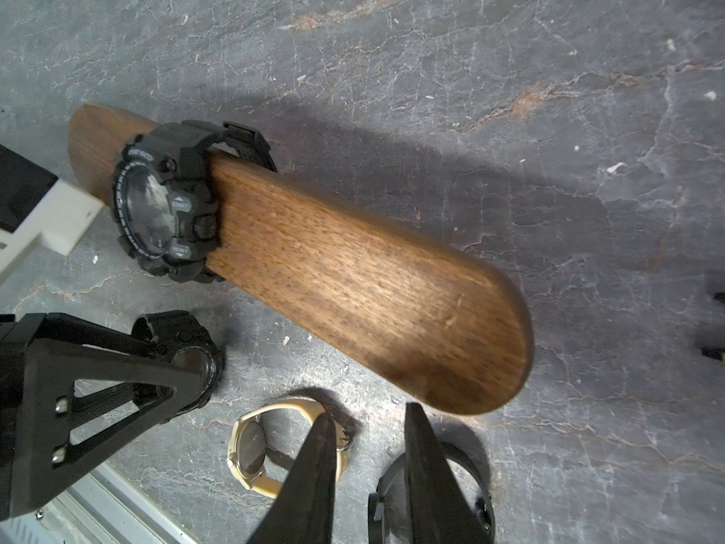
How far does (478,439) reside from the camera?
0.173 metres

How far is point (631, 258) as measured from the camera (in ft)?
0.496

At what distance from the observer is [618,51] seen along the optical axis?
15.5 centimetres

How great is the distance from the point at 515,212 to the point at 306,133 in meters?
0.150

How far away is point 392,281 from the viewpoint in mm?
105

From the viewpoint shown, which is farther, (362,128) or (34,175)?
(362,128)

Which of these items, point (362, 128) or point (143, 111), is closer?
point (362, 128)

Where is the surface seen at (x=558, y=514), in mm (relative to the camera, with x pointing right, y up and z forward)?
(100, -116, 159)

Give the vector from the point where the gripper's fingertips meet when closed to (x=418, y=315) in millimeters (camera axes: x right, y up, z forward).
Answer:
(18, 35, 6)

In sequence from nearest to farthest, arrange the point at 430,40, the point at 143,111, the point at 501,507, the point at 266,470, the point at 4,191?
the point at 4,191 → the point at 501,507 → the point at 430,40 → the point at 266,470 → the point at 143,111

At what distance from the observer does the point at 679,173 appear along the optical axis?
0.145 metres

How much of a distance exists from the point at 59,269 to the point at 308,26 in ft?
1.106

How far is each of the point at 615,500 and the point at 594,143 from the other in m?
0.167

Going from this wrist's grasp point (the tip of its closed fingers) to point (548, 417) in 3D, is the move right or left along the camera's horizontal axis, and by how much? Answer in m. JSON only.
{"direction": "right", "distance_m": 0.096}

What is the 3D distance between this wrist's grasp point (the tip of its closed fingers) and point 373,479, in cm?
12.1

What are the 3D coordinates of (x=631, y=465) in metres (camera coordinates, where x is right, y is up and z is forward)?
(0.130, -0.087, 0.149)

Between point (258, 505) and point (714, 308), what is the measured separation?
287 mm

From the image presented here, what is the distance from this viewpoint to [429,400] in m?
0.107

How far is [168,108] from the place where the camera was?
0.885ft

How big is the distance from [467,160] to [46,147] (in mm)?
448

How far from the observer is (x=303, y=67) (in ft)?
0.727

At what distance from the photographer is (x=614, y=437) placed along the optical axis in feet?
0.497

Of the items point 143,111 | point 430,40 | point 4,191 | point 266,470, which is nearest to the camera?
point 4,191

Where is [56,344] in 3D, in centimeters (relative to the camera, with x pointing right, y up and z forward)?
(-13.5, -3.0, 13.6)

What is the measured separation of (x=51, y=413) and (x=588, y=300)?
0.856 feet

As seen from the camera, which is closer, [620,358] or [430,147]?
[620,358]

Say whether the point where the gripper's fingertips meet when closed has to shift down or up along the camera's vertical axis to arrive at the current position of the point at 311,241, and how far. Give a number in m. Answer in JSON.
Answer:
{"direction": "up", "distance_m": 0.059}
